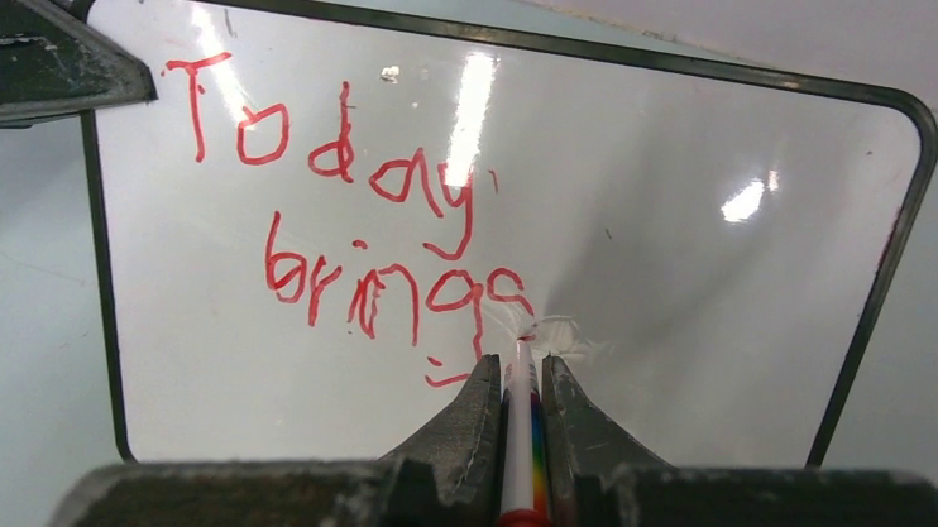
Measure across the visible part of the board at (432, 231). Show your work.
True size ≈ 30.0 cm
Endpoints: (98, 228), (907, 236)
Size in the image = √((907 − 98)² + (236 − 228)²) = 809 px
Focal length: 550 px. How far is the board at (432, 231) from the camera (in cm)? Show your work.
Distance from the camera = focal length × true size ÷ size in the image = 550 × 30.0 ÷ 809 = 20.4 cm
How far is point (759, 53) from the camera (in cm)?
47.9
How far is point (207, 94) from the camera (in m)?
0.194
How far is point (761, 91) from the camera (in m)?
0.175
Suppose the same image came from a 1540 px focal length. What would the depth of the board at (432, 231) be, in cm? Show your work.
Distance from the camera = focal length × true size ÷ size in the image = 1540 × 30.0 ÷ 809 = 57.1 cm
